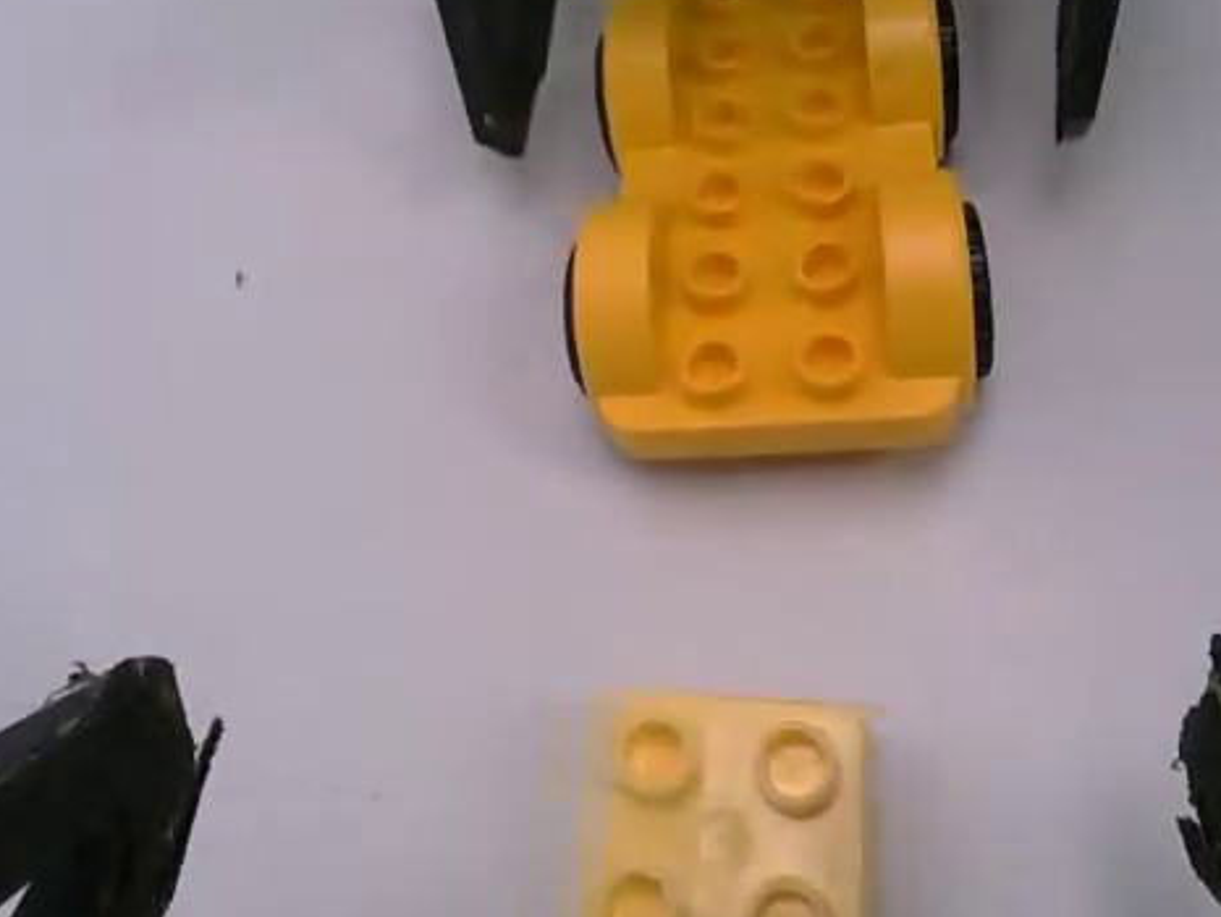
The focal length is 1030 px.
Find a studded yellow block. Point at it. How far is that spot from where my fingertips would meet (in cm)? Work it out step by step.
Where the fingertips would meet: at (682, 721), depth ~ 9.5 cm
Studded yellow block: at (727, 805), depth ~ 11.5 cm
Ahead = object depth - fingertip depth = 11.5 - 9.5 = 2.0 cm
Right of the fingertips ~ 0.5 cm
Down from the fingertips ~ 1.7 cm
Distance = sqrt(ahead**2 + right**2 + down**2) = sqrt(2.0**2 + 0.5**2 + 1.7**2) = 2.7 cm
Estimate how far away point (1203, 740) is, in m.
0.092
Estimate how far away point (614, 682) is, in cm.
14.6
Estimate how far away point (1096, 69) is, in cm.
15.1
